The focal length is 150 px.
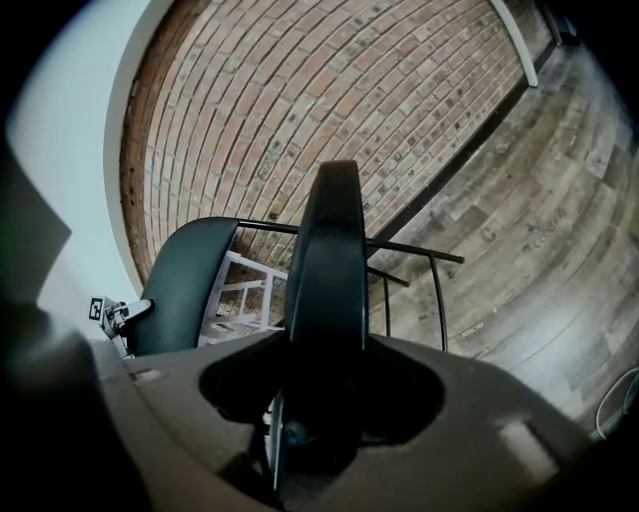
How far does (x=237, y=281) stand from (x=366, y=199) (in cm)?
93.6

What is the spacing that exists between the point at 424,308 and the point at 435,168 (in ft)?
2.160

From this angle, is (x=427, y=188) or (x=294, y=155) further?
(x=427, y=188)

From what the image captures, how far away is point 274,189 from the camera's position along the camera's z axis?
1.912 feet

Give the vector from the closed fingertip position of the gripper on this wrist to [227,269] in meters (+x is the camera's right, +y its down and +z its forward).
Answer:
(-0.456, 0.012, 0.553)

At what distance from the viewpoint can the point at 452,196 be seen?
22.69 inches

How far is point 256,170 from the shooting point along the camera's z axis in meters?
0.518

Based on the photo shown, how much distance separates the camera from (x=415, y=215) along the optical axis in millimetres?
734

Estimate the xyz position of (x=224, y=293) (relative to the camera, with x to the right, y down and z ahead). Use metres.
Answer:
(-0.759, 0.288, 1.025)

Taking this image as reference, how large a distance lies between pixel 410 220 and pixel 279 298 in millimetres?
1055

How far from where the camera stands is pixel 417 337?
517 millimetres

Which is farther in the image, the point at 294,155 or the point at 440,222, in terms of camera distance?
the point at 440,222

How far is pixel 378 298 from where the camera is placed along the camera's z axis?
29.76 inches

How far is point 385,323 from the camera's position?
66.6cm

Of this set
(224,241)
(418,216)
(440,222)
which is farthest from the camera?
(418,216)

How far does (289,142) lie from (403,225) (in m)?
0.697

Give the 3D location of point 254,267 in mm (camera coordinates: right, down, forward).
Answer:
(-325, 55, 677)

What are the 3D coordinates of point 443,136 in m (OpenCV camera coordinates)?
(0.548, -0.541, 0.465)

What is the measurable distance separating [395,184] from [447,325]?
636 millimetres

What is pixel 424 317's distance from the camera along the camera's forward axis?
0.529m

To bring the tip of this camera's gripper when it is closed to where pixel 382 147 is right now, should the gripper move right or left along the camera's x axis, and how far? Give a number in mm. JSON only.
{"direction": "right", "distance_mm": 249}

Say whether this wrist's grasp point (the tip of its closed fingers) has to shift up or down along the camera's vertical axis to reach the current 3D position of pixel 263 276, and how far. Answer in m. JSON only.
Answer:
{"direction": "down", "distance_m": 0.080}

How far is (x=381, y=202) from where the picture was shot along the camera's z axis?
2.255 ft

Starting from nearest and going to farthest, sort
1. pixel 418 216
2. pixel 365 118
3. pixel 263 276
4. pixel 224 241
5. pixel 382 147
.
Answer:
pixel 224 241 → pixel 365 118 → pixel 382 147 → pixel 418 216 → pixel 263 276

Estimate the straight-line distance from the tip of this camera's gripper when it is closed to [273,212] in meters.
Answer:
0.640

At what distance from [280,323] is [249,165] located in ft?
4.686

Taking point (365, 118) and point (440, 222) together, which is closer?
point (365, 118)
